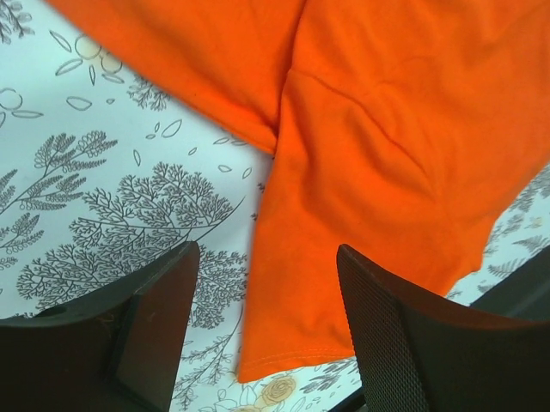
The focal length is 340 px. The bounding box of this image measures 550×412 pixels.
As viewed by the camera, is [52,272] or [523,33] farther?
[523,33]

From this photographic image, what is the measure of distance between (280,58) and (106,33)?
0.07 m

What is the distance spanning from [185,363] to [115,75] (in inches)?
6.65

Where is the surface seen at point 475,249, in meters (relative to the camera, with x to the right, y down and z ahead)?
(0.140, 0.027, 0.226)

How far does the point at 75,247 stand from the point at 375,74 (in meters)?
0.17

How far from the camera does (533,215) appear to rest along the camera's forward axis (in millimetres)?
279

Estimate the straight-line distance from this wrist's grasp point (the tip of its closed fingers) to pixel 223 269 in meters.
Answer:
0.05

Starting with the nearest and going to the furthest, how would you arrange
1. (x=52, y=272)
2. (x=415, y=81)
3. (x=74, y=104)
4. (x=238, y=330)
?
(x=74, y=104)
(x=52, y=272)
(x=415, y=81)
(x=238, y=330)

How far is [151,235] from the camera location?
17.2cm

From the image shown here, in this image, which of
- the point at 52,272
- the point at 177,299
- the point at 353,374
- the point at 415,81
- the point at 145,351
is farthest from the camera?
the point at 353,374

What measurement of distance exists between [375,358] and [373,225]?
0.384 feet

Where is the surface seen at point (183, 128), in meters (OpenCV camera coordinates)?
(-0.040, -0.038, 0.157)

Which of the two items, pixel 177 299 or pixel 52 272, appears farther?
pixel 52 272

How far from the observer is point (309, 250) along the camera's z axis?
8.09 inches

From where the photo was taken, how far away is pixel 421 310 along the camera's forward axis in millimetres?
75

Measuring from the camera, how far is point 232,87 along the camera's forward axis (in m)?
0.15

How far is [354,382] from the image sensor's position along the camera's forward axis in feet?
0.92

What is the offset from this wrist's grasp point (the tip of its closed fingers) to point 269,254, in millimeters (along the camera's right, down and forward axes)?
(2, 8, 47)

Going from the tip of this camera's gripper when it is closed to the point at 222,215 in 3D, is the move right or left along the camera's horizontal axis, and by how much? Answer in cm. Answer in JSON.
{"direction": "left", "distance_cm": 2.3}

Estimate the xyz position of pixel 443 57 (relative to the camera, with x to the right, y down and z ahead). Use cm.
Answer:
(9.6, -8.3, 18.2)

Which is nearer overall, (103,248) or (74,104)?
(74,104)

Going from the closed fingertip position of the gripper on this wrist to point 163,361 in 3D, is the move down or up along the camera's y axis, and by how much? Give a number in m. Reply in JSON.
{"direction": "down", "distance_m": 0.029}

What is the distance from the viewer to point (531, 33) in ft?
0.65

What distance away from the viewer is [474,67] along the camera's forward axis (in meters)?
0.19

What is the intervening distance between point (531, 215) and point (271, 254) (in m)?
0.23

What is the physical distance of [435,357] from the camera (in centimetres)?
6.1

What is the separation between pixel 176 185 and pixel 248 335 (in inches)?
4.25
